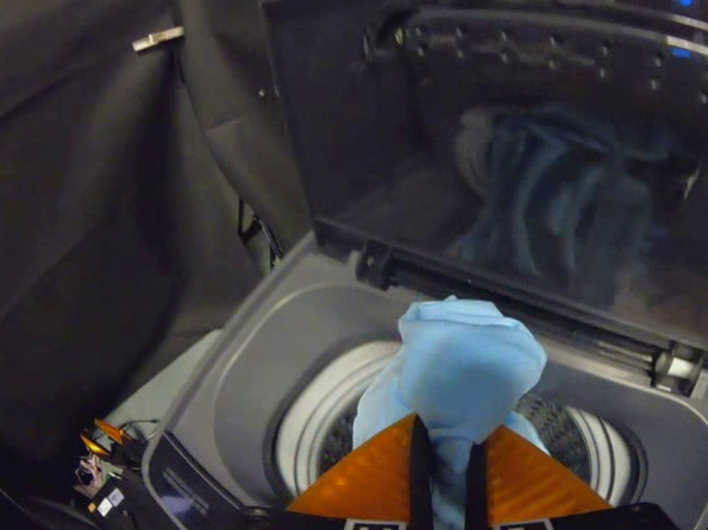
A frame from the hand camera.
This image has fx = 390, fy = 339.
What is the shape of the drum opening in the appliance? The drum opening is round.
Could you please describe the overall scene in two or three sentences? A gripper with two orange fingers holds a bunched piece of light blue fabric above the drum of a grey top-loading washing machine. The dark lid of the machine is raised, and a reflection of the fabric is visible in it. Dark cloth hangs on the left, and a small cluster of wires and other items lies at the lower left.
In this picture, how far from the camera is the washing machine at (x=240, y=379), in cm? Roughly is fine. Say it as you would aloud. Twenty-eight centimetres.
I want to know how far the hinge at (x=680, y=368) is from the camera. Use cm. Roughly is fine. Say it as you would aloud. Nineteen centimetres.
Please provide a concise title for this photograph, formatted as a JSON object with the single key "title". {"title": "Gripper Holding Light Blue Fabric Over an Open Top-Loading Washing Machine"}
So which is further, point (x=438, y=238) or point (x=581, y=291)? Point (x=438, y=238).
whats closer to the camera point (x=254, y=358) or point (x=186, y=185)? Point (x=254, y=358).
